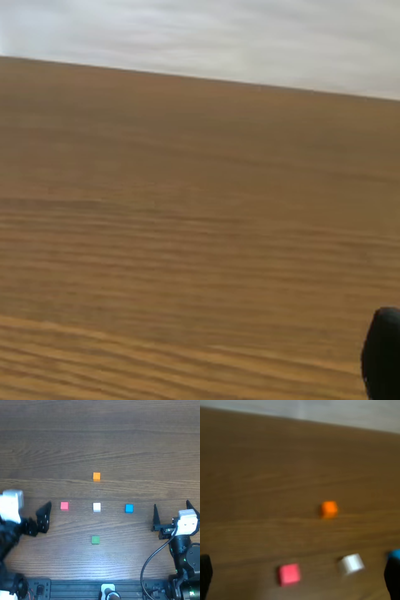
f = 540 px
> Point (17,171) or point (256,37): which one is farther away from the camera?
Point (256,37)
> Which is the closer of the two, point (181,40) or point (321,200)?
Point (321,200)
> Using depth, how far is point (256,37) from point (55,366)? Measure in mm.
429mm
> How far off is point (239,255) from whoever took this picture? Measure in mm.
386mm
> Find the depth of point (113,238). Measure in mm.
376mm
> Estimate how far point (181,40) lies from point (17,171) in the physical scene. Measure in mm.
264mm
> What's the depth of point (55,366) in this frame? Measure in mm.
286mm
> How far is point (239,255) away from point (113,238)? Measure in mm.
87mm
